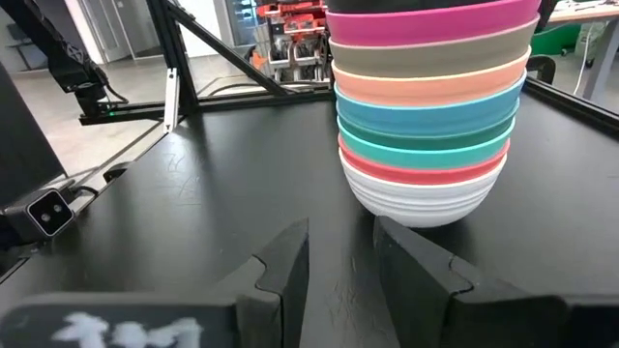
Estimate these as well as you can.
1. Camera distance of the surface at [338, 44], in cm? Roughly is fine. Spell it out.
Twenty-three centimetres.
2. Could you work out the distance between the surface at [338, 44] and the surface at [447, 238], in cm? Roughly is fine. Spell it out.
Twenty-one centimetres.
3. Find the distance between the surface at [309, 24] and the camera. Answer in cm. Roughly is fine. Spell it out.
Two hundred seventy-one centimetres.
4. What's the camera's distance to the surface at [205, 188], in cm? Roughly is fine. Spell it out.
Forty-four centimetres.
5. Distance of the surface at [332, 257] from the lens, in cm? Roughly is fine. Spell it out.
Thirty centimetres.
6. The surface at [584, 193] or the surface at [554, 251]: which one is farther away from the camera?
The surface at [584, 193].
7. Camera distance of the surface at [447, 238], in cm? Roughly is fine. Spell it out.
Thirty centimetres.
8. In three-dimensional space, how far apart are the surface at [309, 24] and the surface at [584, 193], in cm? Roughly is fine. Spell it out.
Two hundred seventy-four centimetres.
